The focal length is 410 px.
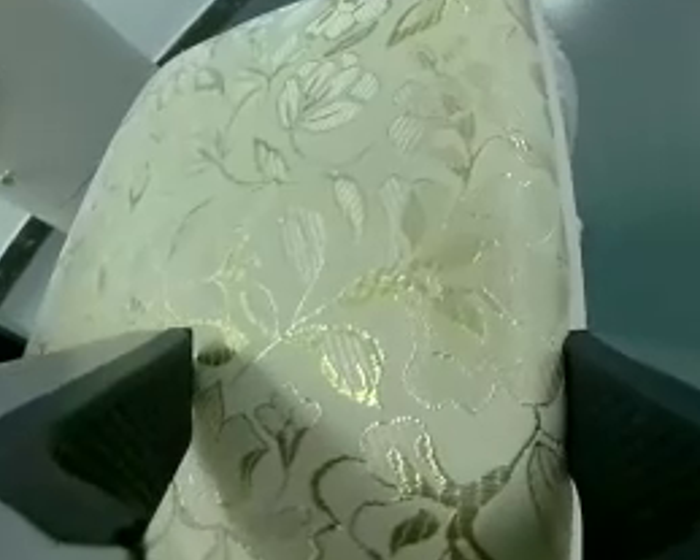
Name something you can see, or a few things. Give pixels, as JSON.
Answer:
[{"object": "cushion", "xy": [339, 206]}]

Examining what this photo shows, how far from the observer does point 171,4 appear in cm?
100.0

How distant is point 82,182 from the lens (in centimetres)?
66.9

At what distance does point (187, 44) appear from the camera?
110.7 cm

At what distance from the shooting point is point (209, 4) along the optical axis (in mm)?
1062
